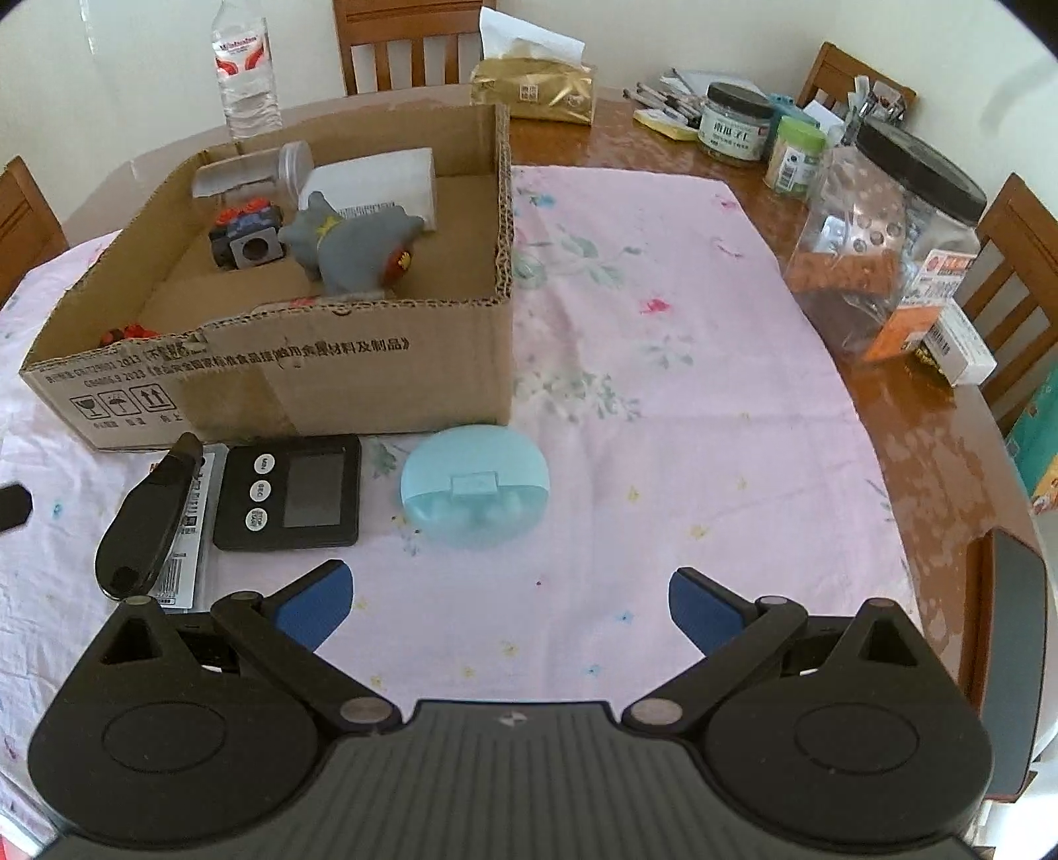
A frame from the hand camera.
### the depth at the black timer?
Approximately 19.8 centimeters

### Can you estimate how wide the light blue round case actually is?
Approximately 5.9 centimeters

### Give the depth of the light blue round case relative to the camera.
Approximately 18.7 centimeters

